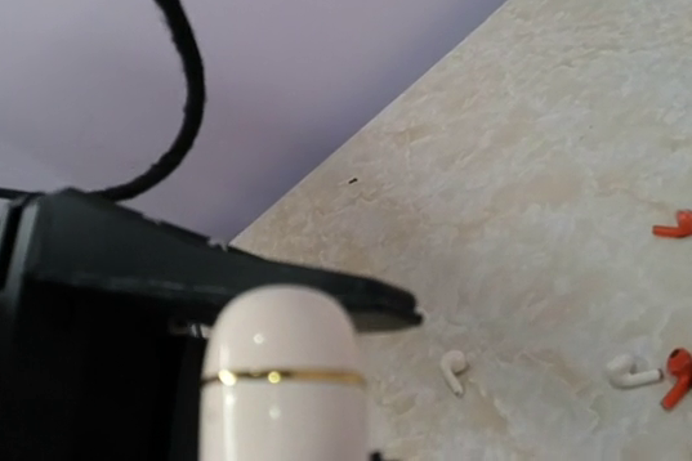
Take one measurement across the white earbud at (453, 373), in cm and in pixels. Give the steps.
Physical span ≈ 2.8 cm
Endpoints: (453, 350), (453, 392)
Span in the image = 392 − 350 = 42 px
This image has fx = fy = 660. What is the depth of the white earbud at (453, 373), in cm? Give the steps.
Distance = focal length × physical span ÷ span in the image = 660 × 2.8 ÷ 42 = 44.0 cm
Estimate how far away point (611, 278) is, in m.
0.387
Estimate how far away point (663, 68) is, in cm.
49.3
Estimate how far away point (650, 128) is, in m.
0.457
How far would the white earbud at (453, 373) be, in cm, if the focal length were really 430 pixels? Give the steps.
Distance = focal length × physical span ÷ span in the image = 430 × 2.8 ÷ 42 = 28.7 cm
